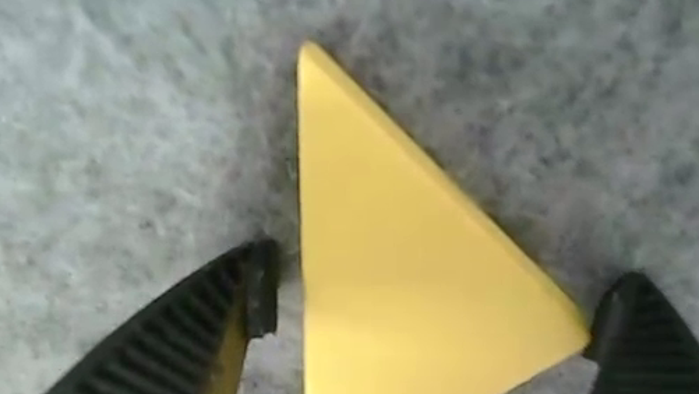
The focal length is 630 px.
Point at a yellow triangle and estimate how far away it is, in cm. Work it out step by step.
Position in the image: (433, 317)
Edge pixels: (302, 268), (533, 263)
Size in the image = sqrt((533 - 302)^2 + (268 - 263)^2) = 231 px
Actual size: about 4.0 cm
Depth = focal length * actual size / size in the image = 630 * 4.0 / 231 = 10.9 cm
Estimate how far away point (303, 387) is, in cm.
13.0
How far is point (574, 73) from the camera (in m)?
0.102
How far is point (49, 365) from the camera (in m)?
0.131
